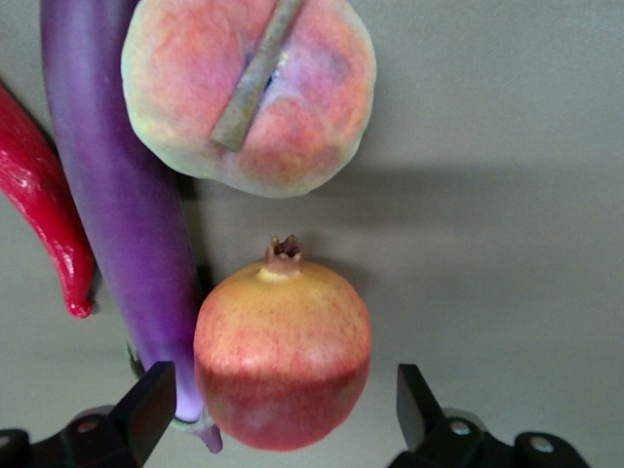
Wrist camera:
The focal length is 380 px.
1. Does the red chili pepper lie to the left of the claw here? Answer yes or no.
Yes
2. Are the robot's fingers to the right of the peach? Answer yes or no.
Yes
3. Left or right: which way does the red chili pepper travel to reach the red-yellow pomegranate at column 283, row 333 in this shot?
Right
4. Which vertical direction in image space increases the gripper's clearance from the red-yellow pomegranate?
Down
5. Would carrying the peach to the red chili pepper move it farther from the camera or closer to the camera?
Farther
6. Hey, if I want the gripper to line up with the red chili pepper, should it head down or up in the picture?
Up
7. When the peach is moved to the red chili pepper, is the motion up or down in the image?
Down
